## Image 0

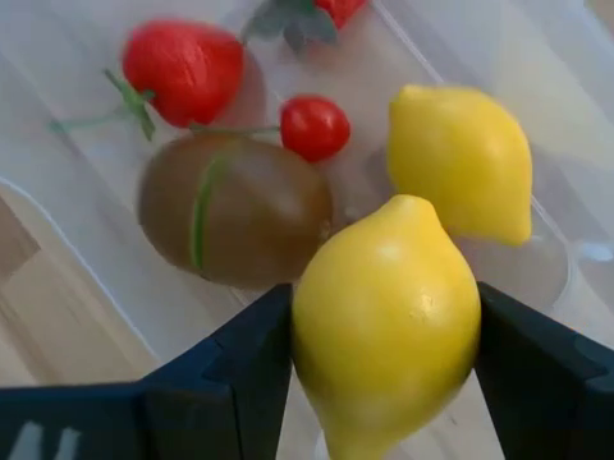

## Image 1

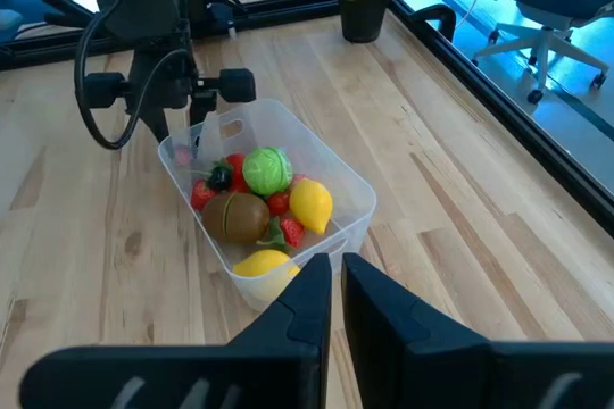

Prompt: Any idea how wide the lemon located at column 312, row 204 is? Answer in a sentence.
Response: I'd say 4.2 centimetres.

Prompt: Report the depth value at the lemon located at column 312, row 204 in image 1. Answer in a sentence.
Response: The lemon located at column 312, row 204 in image 1 sits about 32.8 centimetres away.

